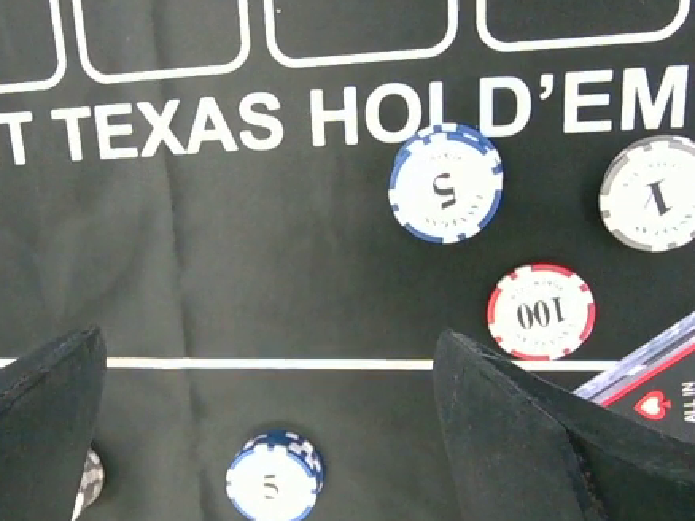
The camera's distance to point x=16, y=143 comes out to 25.8 cm.
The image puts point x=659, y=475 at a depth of 6.9 cm.
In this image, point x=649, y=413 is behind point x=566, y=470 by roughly 17.1 cm.
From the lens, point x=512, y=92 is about 24.0 cm away.
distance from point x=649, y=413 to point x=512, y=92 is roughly 13.6 cm
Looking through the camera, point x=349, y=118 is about 24.6 cm away.
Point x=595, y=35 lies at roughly 23.4 cm from the camera.
